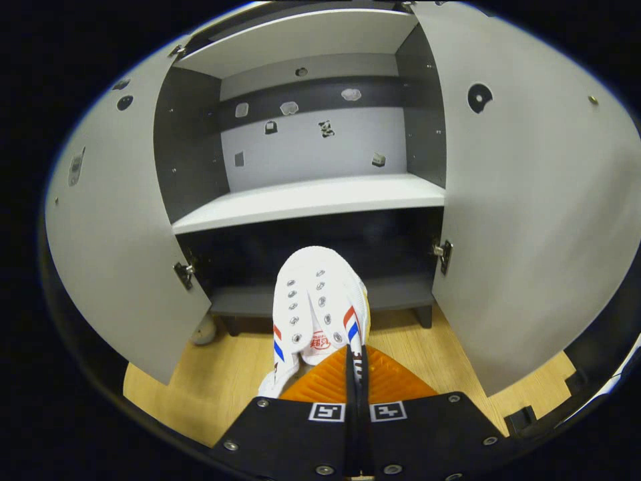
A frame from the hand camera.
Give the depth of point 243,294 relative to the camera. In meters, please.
0.412 meters
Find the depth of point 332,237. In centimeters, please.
55.7 centimeters
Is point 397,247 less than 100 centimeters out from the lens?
yes
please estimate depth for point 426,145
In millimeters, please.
319 millimeters
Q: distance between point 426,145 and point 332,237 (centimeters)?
34.3 centimeters
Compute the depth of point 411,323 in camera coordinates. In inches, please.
15.1 inches
